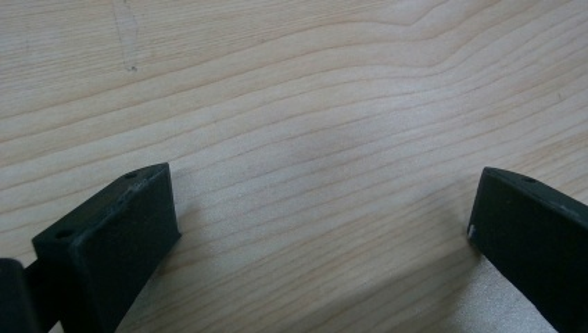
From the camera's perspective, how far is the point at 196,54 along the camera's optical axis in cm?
13.0

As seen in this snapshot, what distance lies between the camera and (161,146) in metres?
0.11

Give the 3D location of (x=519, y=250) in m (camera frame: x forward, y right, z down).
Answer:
(0.070, 0.053, 0.020)

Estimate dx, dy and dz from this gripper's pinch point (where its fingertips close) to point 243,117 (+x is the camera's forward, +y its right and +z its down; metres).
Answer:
(0.003, -0.029, -0.027)

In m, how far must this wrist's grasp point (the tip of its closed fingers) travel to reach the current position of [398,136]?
0.04

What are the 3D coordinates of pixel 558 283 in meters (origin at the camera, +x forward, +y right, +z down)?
(0.062, 0.054, 0.024)

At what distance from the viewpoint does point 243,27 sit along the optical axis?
137mm

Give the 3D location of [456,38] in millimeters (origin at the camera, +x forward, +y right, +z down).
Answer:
(134, 73, -58)

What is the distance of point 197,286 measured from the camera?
0.09 m

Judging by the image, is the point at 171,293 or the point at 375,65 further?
the point at 375,65

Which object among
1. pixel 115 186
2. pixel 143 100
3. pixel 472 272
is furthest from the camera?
pixel 143 100

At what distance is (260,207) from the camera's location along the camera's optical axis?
102 mm

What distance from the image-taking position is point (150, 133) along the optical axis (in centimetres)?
11.4

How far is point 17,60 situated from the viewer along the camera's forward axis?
12.9cm

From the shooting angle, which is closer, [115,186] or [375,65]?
[115,186]

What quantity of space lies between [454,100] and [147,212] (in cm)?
11.7

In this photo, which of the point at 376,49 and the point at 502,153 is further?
the point at 376,49

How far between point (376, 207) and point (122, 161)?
92mm

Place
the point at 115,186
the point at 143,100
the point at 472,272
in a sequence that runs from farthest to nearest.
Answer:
the point at 143,100 > the point at 472,272 > the point at 115,186

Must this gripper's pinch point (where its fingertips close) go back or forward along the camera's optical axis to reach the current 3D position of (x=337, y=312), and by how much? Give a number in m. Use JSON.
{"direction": "back", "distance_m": 0.025}

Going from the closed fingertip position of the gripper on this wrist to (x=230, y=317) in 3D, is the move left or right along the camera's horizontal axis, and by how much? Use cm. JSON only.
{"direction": "left", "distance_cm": 2.8}

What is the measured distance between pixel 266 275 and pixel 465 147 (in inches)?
3.35

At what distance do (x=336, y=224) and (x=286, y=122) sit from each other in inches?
1.69

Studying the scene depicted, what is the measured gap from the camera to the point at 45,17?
0.456 feet

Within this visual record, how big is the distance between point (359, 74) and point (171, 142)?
80 mm

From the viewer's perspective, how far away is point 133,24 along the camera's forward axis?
138 millimetres

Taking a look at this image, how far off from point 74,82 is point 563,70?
0.676ft
